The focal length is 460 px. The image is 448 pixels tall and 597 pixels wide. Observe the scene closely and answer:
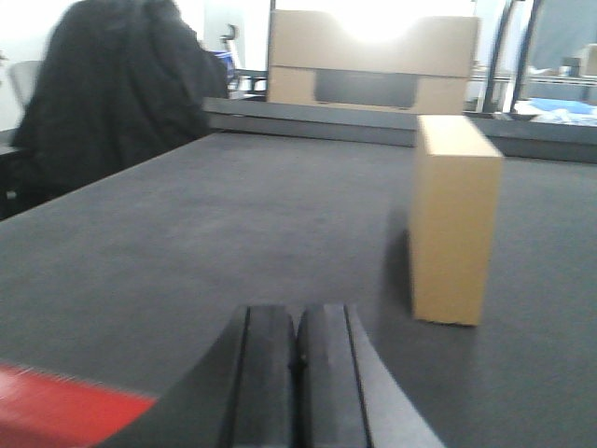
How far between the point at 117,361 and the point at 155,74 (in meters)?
1.193

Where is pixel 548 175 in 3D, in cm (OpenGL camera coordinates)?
(50.2, 5.6, -91.1)

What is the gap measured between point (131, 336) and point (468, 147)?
32.0 centimetres

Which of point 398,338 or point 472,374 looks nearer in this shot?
point 472,374

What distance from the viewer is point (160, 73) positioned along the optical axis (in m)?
1.395

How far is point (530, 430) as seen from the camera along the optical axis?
0.298 meters

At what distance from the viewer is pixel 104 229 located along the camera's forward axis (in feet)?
1.927

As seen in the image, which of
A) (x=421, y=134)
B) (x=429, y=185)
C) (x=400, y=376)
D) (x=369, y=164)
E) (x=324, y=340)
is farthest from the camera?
(x=369, y=164)

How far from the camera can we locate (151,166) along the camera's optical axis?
0.872 m

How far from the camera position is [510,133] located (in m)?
1.040

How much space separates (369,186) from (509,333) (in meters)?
0.423

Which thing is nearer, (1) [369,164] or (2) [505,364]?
(2) [505,364]

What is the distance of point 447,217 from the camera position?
0.387 m

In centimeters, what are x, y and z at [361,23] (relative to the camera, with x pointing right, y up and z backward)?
(16.5, 42.0, -108.4)

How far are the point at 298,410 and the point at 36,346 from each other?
0.355 m

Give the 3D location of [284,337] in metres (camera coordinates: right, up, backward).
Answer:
(-0.001, -0.027, -0.094)

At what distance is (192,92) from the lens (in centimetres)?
139.6

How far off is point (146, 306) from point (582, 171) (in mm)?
914

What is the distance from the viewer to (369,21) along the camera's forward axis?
3.540 feet

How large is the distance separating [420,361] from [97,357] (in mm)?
246

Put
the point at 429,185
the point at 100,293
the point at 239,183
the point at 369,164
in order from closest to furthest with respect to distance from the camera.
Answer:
the point at 429,185
the point at 100,293
the point at 239,183
the point at 369,164

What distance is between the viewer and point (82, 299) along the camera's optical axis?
0.430 meters

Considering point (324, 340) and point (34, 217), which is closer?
point (324, 340)
